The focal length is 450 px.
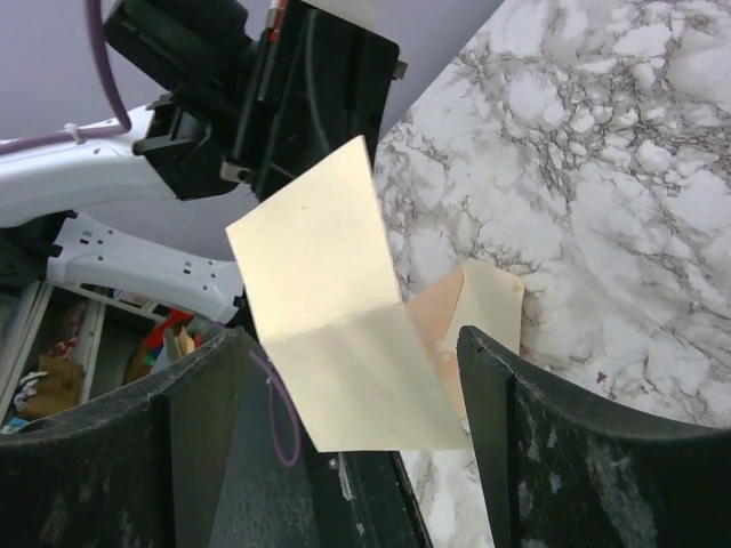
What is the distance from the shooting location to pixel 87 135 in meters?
0.34

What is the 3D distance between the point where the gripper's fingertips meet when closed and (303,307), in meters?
0.07

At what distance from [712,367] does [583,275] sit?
12.2 centimetres

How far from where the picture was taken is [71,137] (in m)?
0.35

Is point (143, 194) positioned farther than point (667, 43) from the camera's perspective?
No

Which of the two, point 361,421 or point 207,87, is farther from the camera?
point 207,87

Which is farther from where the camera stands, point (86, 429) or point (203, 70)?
point (203, 70)

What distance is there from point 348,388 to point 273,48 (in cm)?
16.7

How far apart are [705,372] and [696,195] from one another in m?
0.14

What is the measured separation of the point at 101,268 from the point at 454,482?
1.341 ft

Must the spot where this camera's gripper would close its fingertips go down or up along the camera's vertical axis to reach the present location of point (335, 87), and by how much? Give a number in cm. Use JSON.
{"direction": "up", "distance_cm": 11.1}

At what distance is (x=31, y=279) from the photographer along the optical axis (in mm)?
437

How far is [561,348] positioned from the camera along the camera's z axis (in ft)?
1.28

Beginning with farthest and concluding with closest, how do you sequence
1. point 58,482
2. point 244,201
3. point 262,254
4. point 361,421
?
point 244,201
point 262,254
point 361,421
point 58,482

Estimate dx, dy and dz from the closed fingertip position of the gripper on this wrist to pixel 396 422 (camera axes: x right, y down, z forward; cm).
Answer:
(1.8, 4.4, 4.5)

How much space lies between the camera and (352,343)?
198 mm

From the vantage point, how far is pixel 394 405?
0.19 m

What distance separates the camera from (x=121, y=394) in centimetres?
9.1

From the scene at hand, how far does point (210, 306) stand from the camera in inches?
20.45

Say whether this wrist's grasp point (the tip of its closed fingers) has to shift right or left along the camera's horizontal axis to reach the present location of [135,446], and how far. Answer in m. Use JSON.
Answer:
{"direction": "left", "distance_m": 0.036}

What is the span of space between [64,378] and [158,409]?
8.261ft

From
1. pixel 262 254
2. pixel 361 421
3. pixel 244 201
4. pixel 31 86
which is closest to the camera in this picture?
pixel 361 421

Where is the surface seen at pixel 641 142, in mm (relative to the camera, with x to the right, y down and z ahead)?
(253, -125, 411)

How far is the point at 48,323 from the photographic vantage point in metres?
2.53

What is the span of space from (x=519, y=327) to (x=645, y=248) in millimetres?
126

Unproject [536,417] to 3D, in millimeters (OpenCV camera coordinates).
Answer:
(30, 25, 81)

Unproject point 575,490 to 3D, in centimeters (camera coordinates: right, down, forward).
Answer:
(3.0, 3.1, 6.5)
